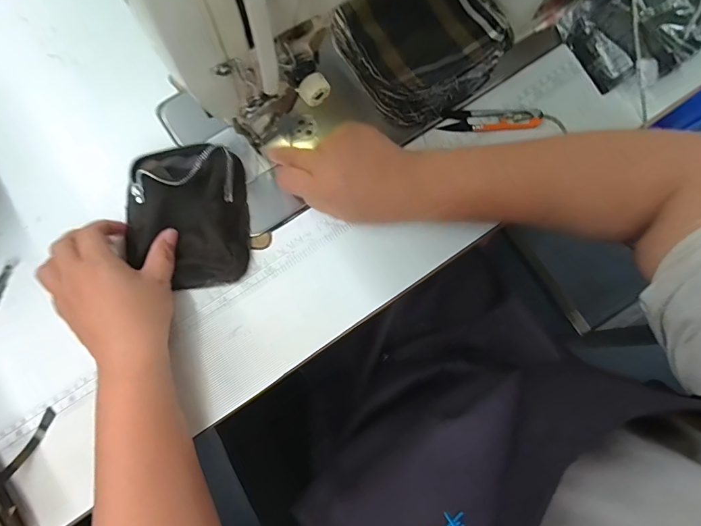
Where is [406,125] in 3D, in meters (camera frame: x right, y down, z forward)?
(0.053, -0.134, 0.402)

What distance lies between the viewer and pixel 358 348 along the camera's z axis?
0.498 metres

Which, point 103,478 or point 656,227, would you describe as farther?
point 656,227

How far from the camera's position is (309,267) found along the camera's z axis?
1.187 feet

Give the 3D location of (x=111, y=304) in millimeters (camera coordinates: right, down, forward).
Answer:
(-191, 33, 310)

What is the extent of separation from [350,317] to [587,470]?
0.196 m

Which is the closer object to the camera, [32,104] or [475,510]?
[475,510]

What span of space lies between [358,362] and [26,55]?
50.3 centimetres

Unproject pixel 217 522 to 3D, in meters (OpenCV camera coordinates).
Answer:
(-0.106, 0.206, 0.309)

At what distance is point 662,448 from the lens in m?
0.219

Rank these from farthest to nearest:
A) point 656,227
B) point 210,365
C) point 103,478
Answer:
point 210,365 → point 656,227 → point 103,478

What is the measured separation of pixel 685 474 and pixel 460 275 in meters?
0.352

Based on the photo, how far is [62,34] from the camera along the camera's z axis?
1.404 ft

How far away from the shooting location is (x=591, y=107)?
432mm

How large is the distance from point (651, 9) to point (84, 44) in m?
0.544

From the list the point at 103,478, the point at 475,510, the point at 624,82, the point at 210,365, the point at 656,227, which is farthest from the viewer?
the point at 624,82

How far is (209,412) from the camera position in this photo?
0.337m

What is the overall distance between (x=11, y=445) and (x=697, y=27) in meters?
0.682

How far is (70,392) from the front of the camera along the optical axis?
0.342 meters

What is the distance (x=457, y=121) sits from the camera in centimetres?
41.0

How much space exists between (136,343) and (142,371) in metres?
0.023

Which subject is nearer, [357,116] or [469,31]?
[469,31]

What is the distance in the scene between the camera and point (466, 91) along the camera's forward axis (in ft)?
1.342
